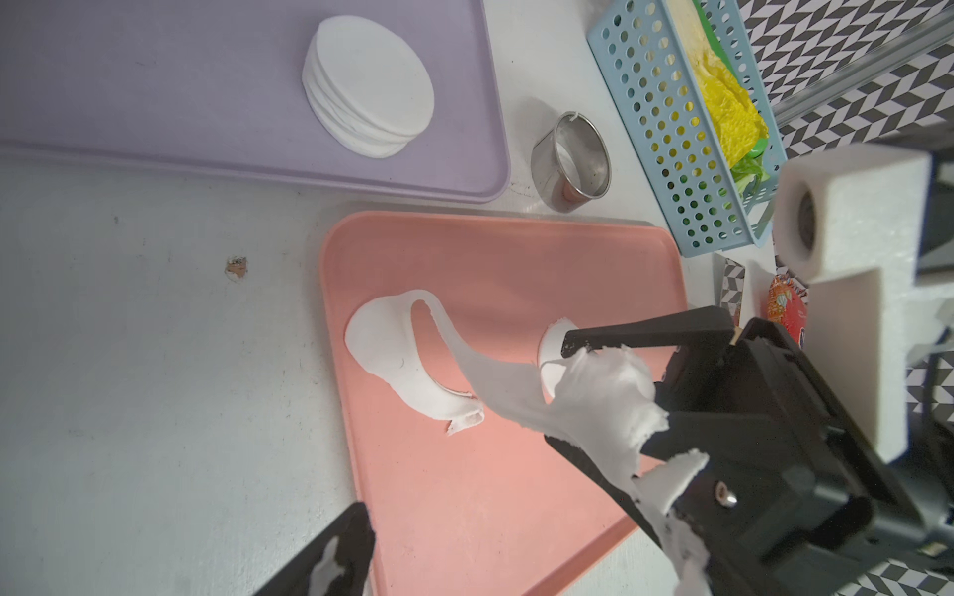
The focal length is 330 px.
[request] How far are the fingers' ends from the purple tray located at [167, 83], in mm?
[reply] 249 mm
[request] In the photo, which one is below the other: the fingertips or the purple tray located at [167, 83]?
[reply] The fingertips
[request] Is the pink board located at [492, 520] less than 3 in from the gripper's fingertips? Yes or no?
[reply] No
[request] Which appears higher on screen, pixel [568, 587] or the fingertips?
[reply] The fingertips
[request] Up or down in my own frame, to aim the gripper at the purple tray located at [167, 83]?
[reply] Up
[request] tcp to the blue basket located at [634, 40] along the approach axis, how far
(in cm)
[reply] 37.6 cm
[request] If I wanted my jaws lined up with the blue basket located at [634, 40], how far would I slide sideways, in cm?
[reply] Right 14.6 cm
